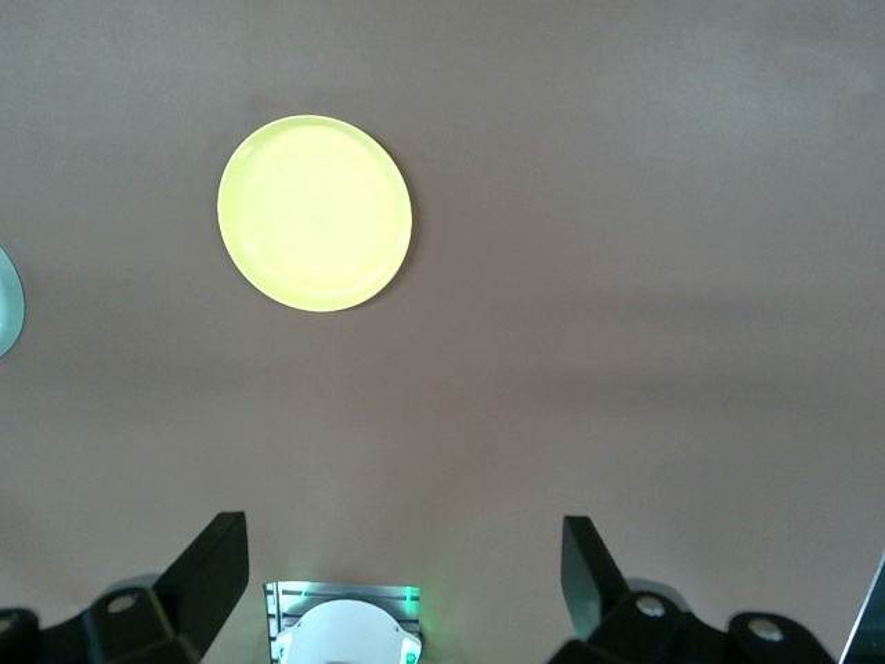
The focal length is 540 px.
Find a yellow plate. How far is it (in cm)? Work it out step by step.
Location: (314, 210)
Opposite edges: (314, 116), (314, 310)
Size in the image = 310 − 116 = 194 px
True size ≈ 18.6 cm
Depth = focal length × true size / size in the image = 540 × 18.6 / 194 = 51.8 cm
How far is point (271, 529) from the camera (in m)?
0.65
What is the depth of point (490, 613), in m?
0.69
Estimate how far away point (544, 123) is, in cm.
50.2
